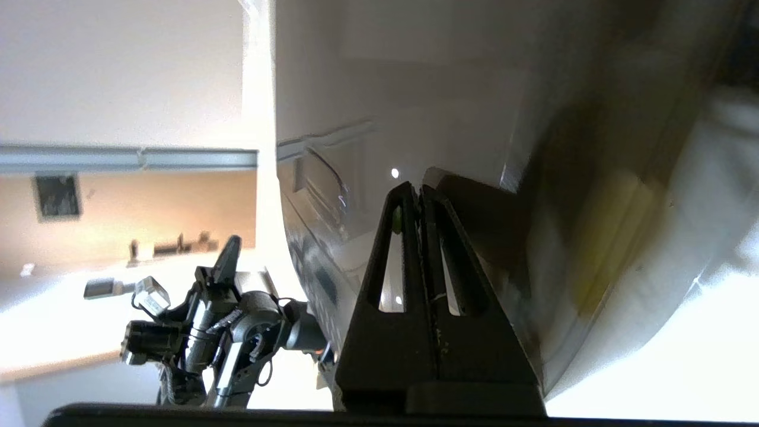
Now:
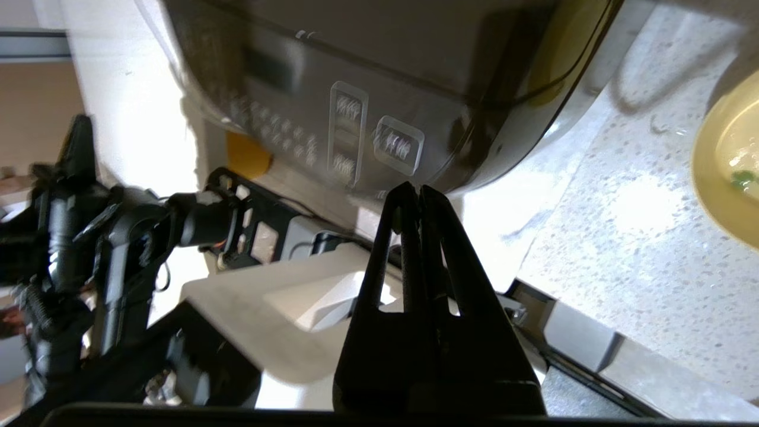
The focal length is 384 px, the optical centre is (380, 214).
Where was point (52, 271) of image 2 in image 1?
[187, 354]
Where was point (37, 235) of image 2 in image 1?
[183, 324]
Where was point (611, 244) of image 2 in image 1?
out of view
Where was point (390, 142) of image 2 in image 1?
hidden
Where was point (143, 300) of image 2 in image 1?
[245, 391]
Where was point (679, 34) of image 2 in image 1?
out of view
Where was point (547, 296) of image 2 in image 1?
out of view
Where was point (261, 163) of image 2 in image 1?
hidden
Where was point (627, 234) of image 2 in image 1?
out of view
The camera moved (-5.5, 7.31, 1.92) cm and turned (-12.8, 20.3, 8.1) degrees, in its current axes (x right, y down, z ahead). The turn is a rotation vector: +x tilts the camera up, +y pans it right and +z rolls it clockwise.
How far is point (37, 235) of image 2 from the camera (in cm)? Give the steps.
Same point in image 1: (183, 324)
Lens distortion: small
Corrected for the turn = (183, 324) rotated by (12.8, -20.3, -8.1) degrees = (0, 297)
Shift in y = 297 − 235 = 62 px
Pixels from centre = 297 − 214 = 83 px
Depth = (focal length × move down − pixels from centre × move ahead) ÷ shift = (384 × 7.31 − 83 × 1.92) ÷ 62 = (2807.04 − 159.36) ÷ 62 = 2647.68 ÷ 62 = 42.7 cm
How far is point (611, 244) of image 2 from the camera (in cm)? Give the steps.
Same point in image 1: out of view, so can't triangulate
Depth by eye ≈ 30.0 cm
